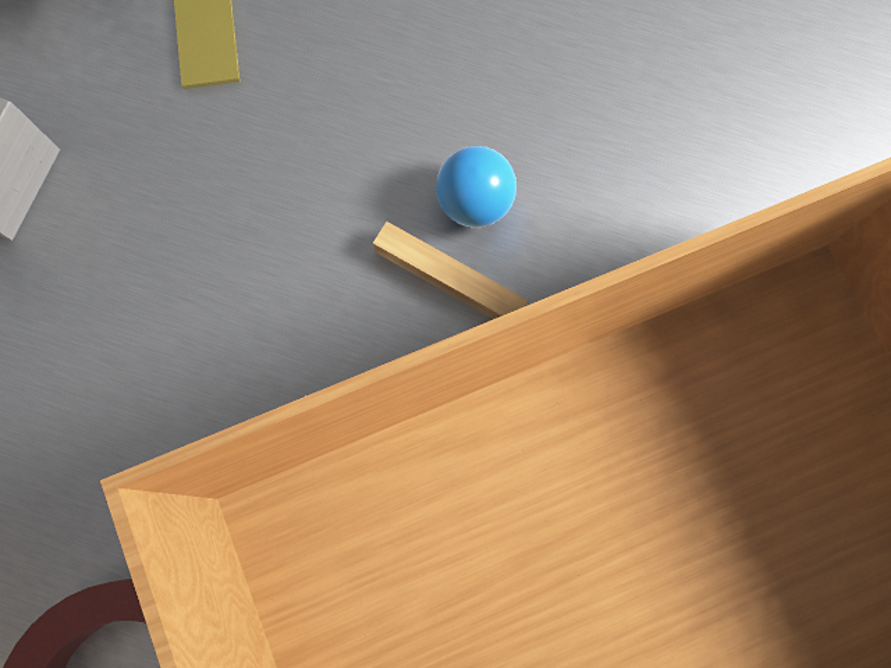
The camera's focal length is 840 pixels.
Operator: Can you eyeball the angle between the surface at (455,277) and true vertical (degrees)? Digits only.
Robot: 89
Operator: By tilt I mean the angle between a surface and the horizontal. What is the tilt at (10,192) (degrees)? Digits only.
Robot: 90
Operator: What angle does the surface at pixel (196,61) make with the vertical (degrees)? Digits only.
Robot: 90
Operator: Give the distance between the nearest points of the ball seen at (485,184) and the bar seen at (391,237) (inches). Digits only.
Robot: 0.7
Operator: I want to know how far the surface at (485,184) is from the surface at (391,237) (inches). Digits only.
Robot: 2.1
